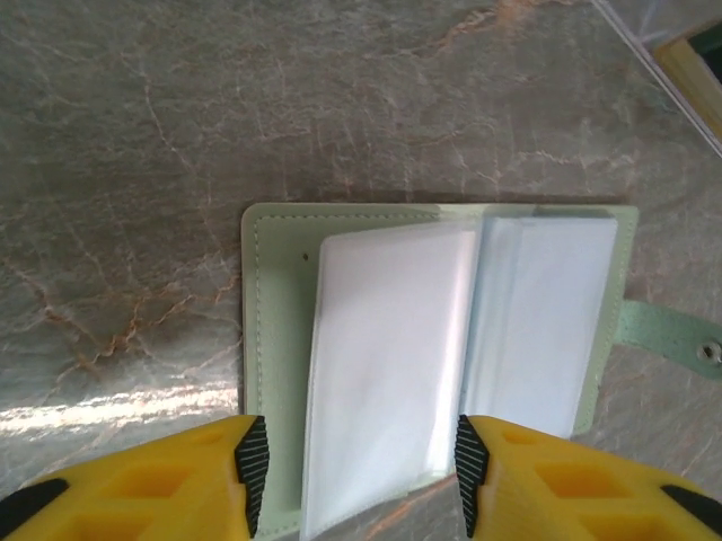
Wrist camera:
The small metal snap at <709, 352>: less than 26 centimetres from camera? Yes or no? Yes
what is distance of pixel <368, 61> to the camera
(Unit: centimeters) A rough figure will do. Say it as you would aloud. Twelve centimetres
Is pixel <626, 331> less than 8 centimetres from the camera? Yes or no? No
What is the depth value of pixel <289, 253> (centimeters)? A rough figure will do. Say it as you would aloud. Twelve centimetres
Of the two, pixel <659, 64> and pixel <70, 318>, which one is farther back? Pixel <659, 64>
